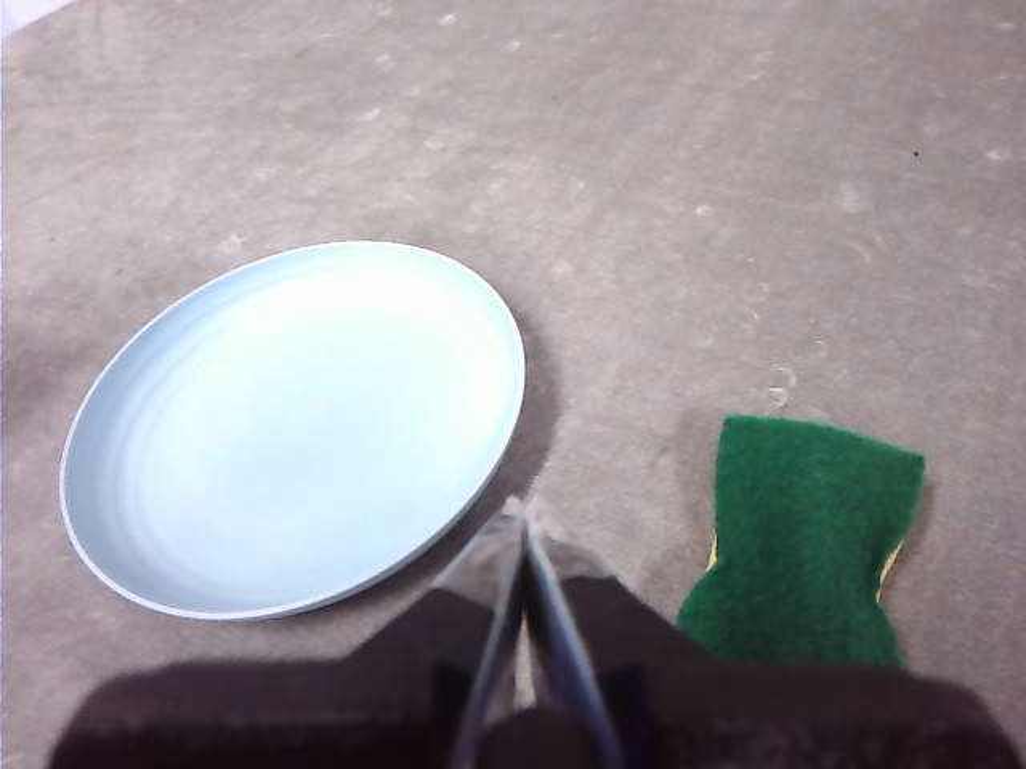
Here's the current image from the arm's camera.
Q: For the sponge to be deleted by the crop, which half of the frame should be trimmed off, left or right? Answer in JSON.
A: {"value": "right"}
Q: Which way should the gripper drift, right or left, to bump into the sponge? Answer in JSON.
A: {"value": "right"}
